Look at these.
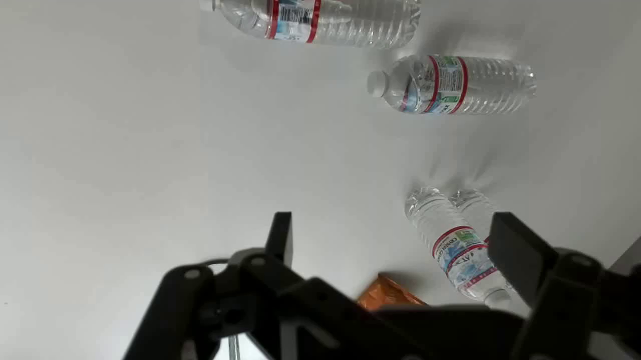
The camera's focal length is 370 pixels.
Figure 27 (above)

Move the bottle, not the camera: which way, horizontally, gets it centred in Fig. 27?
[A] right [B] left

[B]

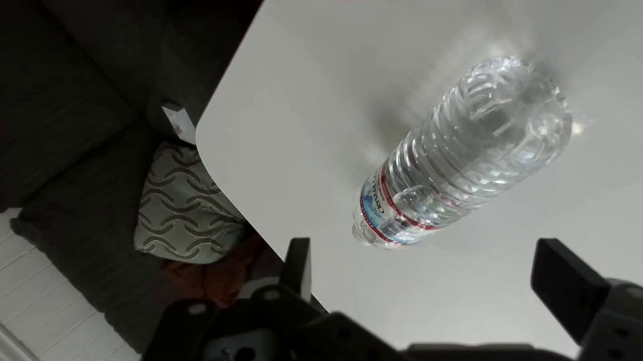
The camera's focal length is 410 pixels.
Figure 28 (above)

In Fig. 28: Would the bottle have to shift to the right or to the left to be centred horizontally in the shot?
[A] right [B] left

[B]

